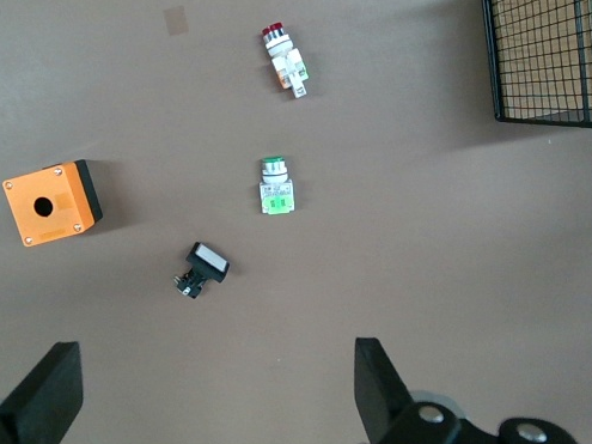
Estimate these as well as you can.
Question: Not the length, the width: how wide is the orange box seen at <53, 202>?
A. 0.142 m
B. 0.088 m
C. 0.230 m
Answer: B. 0.088 m

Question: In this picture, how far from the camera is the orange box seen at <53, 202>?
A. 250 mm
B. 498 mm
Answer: B. 498 mm

